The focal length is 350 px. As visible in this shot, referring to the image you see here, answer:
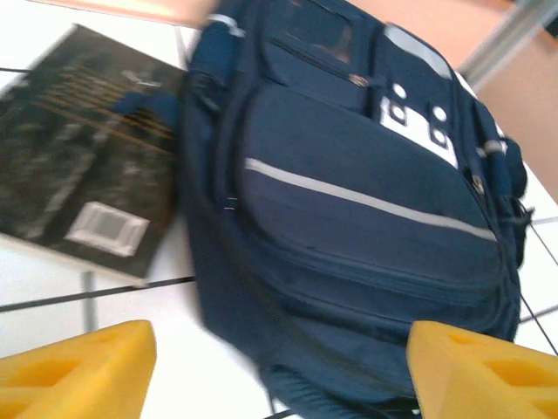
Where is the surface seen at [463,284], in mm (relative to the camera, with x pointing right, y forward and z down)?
(142, 261, 55)

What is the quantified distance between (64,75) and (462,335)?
323 mm

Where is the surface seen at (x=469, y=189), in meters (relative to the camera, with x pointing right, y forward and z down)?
(0.193, 0.345, -0.022)

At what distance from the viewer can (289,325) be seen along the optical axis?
0.621 feet

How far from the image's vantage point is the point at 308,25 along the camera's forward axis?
14.31 inches

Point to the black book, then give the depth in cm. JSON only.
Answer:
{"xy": [78, 166], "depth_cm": 24.1}

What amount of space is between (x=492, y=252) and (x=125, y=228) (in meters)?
0.29

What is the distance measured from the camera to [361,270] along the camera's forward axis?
229mm

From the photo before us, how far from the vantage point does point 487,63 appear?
62.8cm

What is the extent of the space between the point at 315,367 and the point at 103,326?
0.13m

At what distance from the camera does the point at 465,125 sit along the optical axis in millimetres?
420

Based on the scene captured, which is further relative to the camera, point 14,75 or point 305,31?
point 305,31

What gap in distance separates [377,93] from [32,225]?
0.33 metres

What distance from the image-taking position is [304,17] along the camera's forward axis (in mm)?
368

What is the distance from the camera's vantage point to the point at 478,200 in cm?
34.8

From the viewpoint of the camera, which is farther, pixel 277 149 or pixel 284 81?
pixel 284 81

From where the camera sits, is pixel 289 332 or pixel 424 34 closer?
pixel 289 332

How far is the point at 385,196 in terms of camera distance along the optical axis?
0.28 metres
